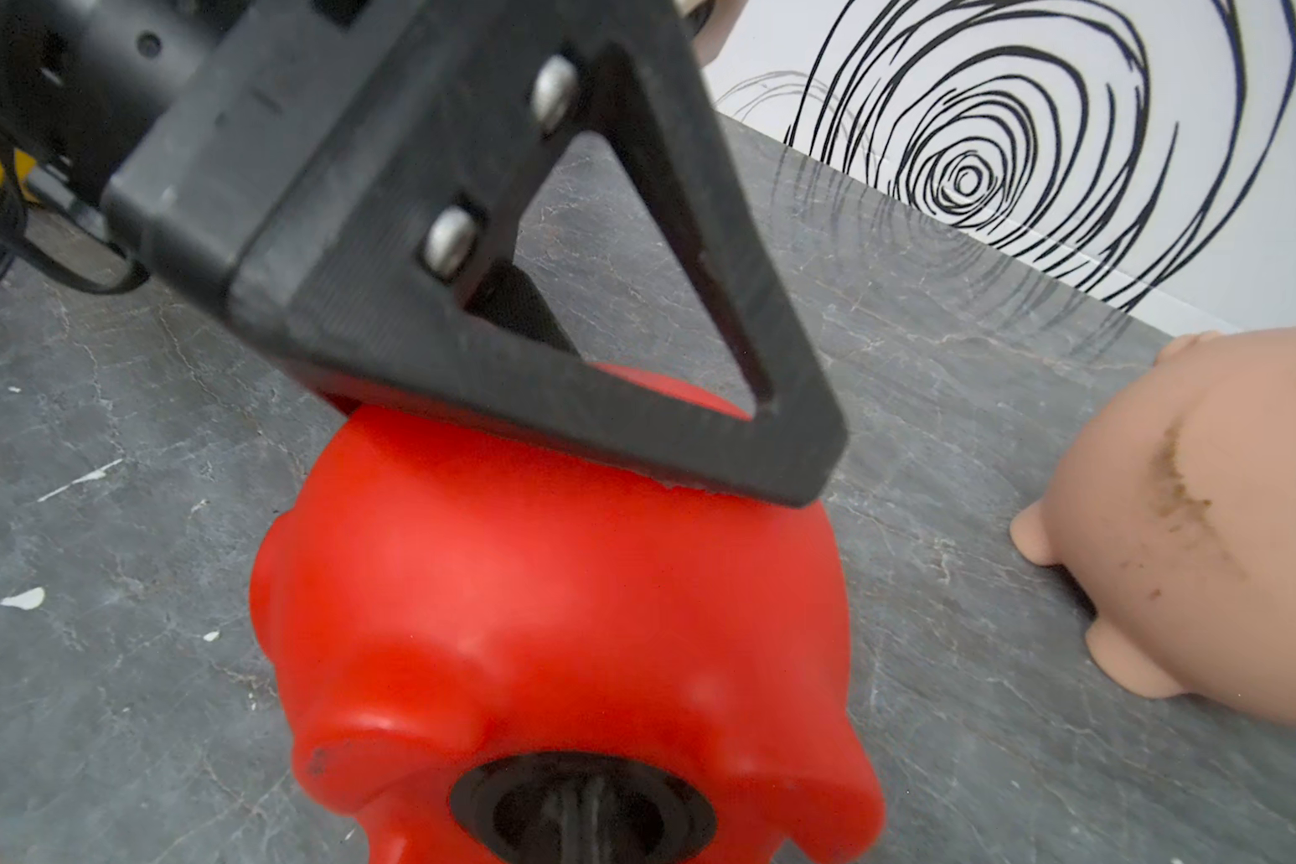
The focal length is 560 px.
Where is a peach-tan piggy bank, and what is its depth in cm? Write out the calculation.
Location: (1214, 512)
Opposite edges: (1203, 335), (1203, 695)
Size in the image = 695 - 335 = 360 px
Actual size: about 10.5 cm
Distance from the camera = focal length * actual size / size in the image = 560 * 10.5 / 360 = 16.3 cm
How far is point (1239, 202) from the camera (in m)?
0.353
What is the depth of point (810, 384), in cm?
8.5
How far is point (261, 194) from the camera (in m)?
0.055
